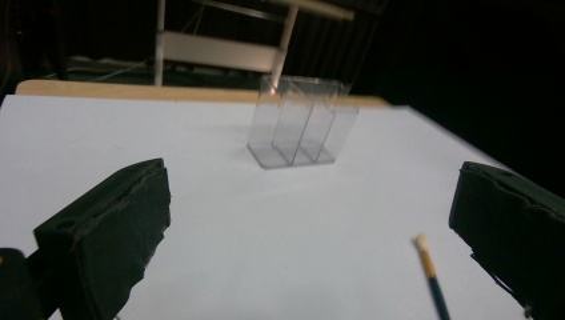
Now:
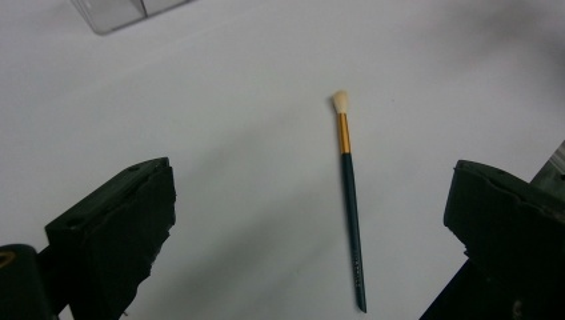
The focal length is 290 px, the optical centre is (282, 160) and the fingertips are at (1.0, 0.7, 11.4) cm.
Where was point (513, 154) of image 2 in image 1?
out of view
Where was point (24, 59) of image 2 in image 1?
[219, 171]
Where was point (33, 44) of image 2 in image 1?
[225, 164]
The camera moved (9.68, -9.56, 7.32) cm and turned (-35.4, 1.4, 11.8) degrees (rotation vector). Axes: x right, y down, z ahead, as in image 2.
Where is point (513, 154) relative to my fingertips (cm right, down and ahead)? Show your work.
Match in image 1: out of view, so can't triangulate
Estimated depth ≈ 25.8 cm
Right of the camera ≈ 20.8 cm
Down from the camera ≈ -0.6 cm
From the fingertips = (right, down, depth) - fingertips = (20.8, -0.6, 25.8) - (1.0, 0.7, 11.4) = (19.8, -1.3, 14.4) cm
Between the fingers? no
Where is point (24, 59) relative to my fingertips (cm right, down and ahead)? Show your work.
Match in image 1: (219, 171)
Lens distortion: small
With the camera's turn undone = (219, 171) rotated by (35.4, -1.4, -11.8) degrees = (183, -11)
Shift in x = 183 - 24 = 159 px
Pixels from centre = 183 - 282 = -99 px
Depth = (focal length · move right - pixels from centre · move ahead) / shift = (290 · 9.68 - (-99) · 7.32) / 159 = (2807.2 - (-724.68)) / 159 = 3531.88 / 159 = 22.2 cm
Right of the camera ≈ -19.9 cm
Down from the camera ≈ -7.8 cm
From the fingertips = (right, down, depth) - fingertips = (-19.9, -7.8, 22.2) - (1.0, 0.7, 11.4) = (-20.9, -8.5, 10.8) cm
Between the fingers? no
